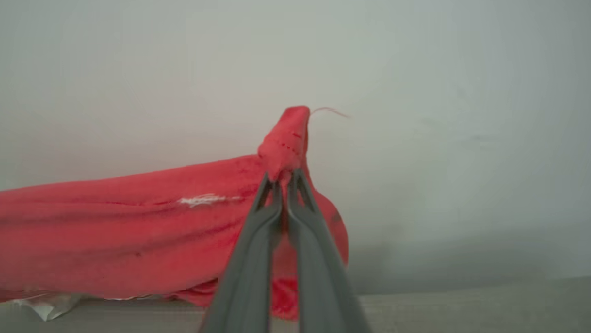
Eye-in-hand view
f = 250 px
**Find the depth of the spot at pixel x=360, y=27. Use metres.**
I'd estimate 0.187 metres.

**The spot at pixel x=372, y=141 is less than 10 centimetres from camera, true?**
no

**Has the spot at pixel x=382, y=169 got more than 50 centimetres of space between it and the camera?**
no

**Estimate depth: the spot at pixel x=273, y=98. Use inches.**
That's 8.5 inches.

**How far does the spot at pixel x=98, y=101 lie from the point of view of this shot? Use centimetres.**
I'd estimate 21.4 centimetres.

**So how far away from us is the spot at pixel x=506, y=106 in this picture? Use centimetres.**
22.6 centimetres from the camera.

